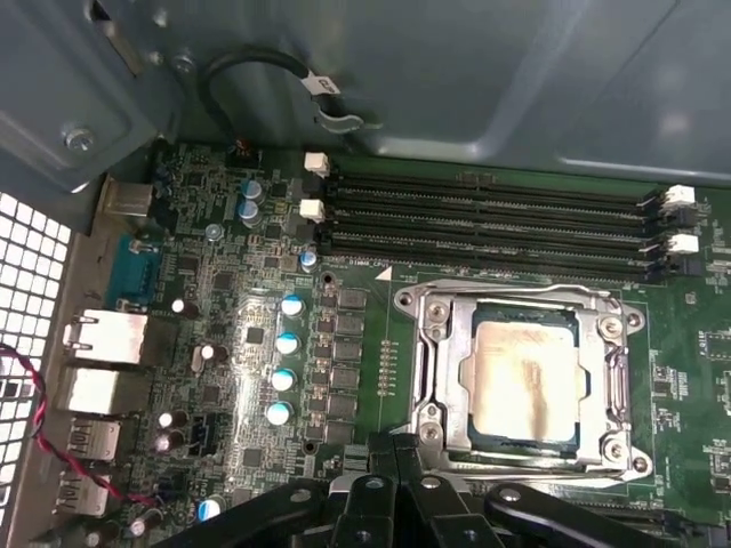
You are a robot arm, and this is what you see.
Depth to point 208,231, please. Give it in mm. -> Approximately 189 mm
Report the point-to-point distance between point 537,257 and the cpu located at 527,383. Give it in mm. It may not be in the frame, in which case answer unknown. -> Approximately 53 mm
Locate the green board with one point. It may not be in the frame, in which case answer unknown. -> 230,344
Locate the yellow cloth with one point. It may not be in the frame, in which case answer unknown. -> unknown
